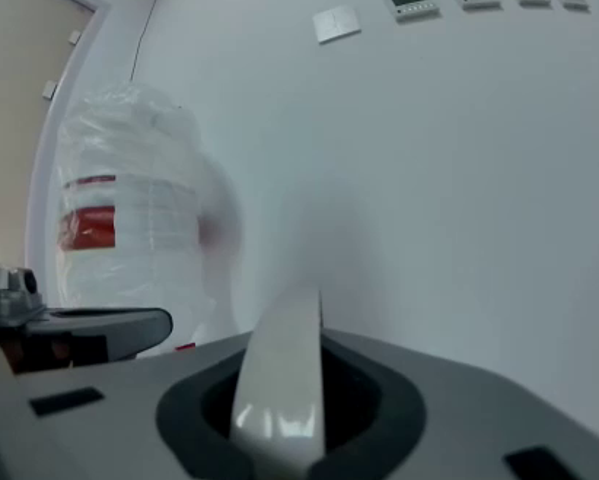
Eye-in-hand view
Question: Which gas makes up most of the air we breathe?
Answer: Nitrogen

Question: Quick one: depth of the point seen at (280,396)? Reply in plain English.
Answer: Relative to the camera, the point seen at (280,396) sits at a depth of 55mm.

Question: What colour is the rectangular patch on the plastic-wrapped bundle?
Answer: Red

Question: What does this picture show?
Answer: A close wrist-level view of grey and black gripper parts in front of a plain pale wall, with a white bundle wrapped in clear plastic on the left and a few small fixtures along the top.

